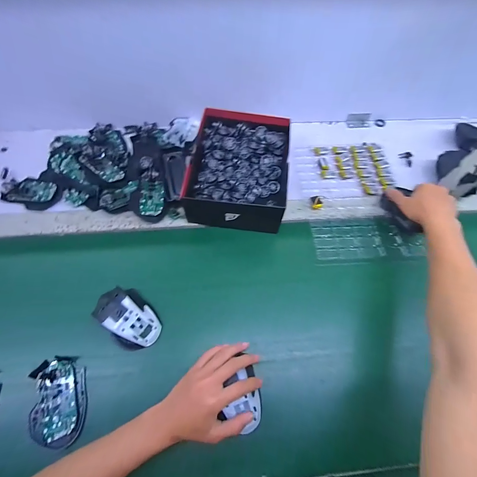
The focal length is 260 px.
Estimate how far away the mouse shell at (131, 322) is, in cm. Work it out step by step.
Opposite edges: (105, 292), (154, 344)
Real size ≈ 11.4 cm
Apparent size = √((154 - 105)² + (344 - 292)²) = 71 px
Distance = focal length × real size / apparent size = 260 × 11.4 / 71 = 41.7 cm
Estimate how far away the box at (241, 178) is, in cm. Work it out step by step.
Opposite edges: (235, 111), (235, 229)
Real size ≈ 24.4 cm
Apparent size = 229 - 111 = 118 px
Distance = focal length × real size / apparent size = 260 × 24.4 / 118 = 53.8 cm
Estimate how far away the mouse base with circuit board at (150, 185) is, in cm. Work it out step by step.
Opposite edges: (151, 156), (149, 222)
Real size ≈ 13.4 cm
Apparent size = √((151 - 149)² + (222 - 156)²) = 66 px
Distance = focal length × real size / apparent size = 260 × 13.4 / 66 = 52.8 cm
